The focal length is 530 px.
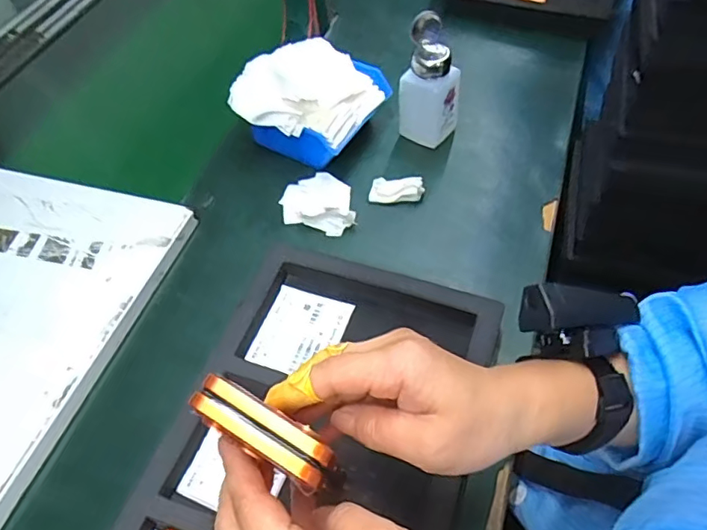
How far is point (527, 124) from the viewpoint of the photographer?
641 millimetres

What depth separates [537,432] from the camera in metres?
0.297

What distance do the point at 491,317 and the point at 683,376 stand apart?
0.505ft

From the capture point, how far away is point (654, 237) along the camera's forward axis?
599 mm

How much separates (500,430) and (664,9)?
0.346 metres

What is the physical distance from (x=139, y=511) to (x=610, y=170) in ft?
1.674

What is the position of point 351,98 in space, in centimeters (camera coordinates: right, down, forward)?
(-0.2, -18.0, 57.7)

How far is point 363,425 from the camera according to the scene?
0.292 meters

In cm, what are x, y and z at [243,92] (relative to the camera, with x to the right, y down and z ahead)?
(-11.7, -18.4, 57.0)

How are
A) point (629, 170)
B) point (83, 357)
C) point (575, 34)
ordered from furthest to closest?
point (575, 34) > point (629, 170) > point (83, 357)

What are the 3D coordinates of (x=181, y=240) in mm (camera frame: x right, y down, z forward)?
(-175, -25, 546)

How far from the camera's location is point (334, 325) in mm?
477

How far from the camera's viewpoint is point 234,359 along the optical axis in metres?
0.439

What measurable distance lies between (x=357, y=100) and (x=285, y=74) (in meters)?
0.081

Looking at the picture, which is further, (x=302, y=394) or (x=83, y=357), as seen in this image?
(x=83, y=357)

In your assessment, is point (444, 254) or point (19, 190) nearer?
point (444, 254)

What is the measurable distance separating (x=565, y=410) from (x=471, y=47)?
587mm

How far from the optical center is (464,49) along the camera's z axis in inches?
28.84

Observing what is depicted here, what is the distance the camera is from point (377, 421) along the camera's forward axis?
28.7cm

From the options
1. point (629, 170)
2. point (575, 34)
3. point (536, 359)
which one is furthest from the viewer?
point (575, 34)

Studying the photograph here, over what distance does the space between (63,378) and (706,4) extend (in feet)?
1.915

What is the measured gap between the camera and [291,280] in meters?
0.507

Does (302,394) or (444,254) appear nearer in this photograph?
(302,394)
